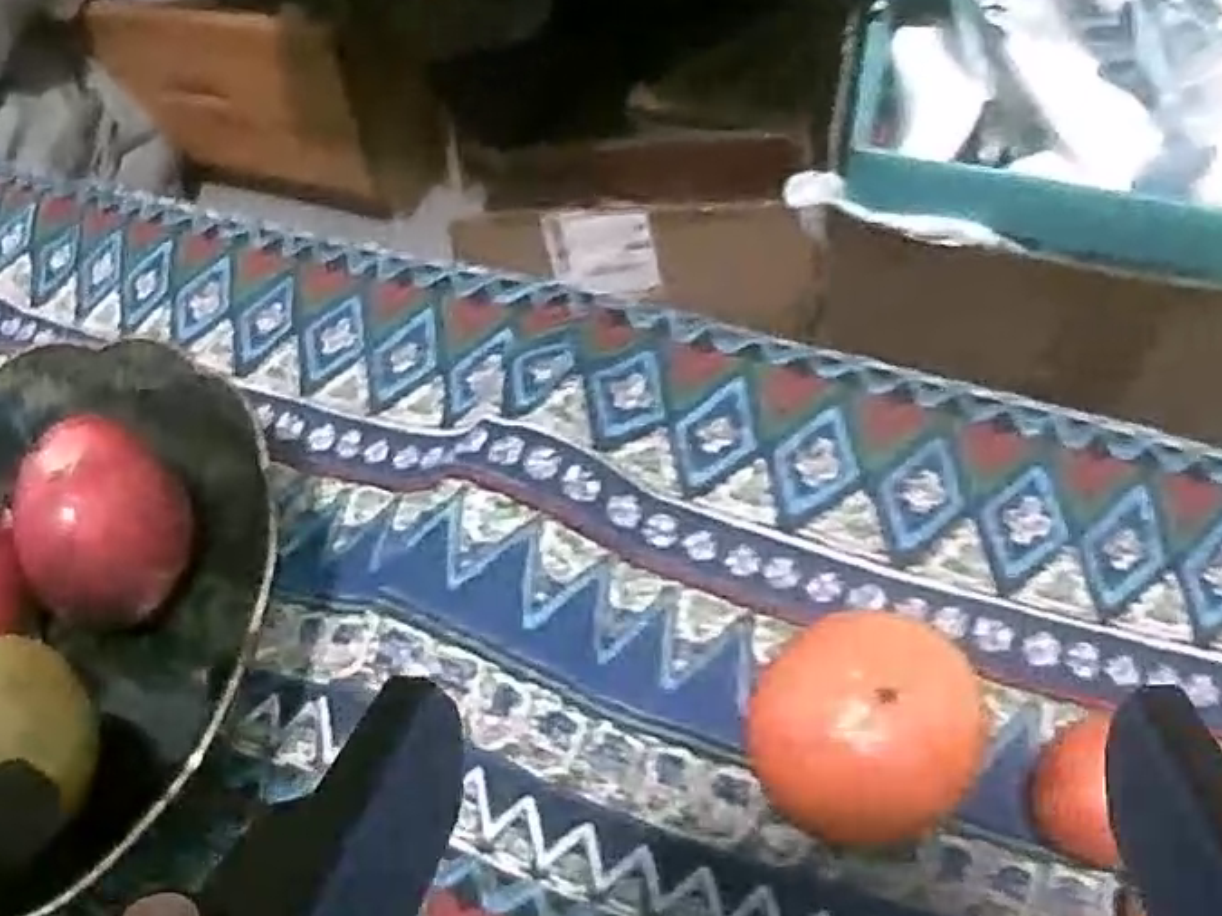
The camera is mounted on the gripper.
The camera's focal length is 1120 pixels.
Prompt: To bring the large orange at [862, 715] over to the red apple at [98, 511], does the robot need to move it down or up in the image?
Response: Up.

Prompt: If the robot picked up the red apple, would it need to carry it left or right to reach the large orange at [862, 715]?
Response: Right.

Prompt: is the large orange at [862, 715] too wide for a gripper opening of 0.15 metres? Answer yes or no.
Response: No.

